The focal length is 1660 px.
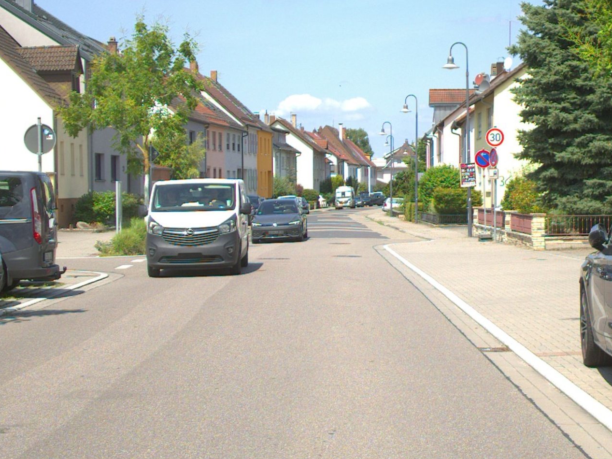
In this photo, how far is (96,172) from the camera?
76032 millimetres

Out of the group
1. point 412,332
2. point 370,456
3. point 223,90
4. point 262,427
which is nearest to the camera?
point 370,456

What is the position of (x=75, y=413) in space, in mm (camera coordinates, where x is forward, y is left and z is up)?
(11727, 1622, -1291)

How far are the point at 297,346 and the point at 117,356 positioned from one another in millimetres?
1968

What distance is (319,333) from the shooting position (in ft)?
60.6

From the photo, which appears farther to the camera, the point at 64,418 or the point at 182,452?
the point at 64,418

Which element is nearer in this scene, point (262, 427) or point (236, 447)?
point (236, 447)

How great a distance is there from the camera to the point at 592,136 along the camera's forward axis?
147ft

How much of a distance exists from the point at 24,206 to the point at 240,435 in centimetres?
1567

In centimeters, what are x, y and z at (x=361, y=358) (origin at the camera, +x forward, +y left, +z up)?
(1581, -53, -122)

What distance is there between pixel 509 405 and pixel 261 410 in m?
1.85

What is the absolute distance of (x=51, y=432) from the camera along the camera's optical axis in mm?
10833

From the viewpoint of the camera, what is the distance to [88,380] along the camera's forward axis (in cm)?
1398

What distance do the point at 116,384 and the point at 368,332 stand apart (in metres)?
5.70

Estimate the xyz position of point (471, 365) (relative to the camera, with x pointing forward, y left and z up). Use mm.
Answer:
(15174, -1520, -1237)

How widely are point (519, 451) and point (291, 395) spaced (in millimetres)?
3081

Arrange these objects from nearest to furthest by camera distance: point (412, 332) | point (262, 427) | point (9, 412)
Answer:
point (262, 427) → point (9, 412) → point (412, 332)

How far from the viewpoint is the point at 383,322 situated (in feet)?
65.7

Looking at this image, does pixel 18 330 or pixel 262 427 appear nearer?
pixel 262 427

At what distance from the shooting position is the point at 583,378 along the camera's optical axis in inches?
545

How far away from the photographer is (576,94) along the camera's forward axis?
44.9 meters

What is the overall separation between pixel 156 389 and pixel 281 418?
2002mm

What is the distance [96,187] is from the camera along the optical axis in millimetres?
75456
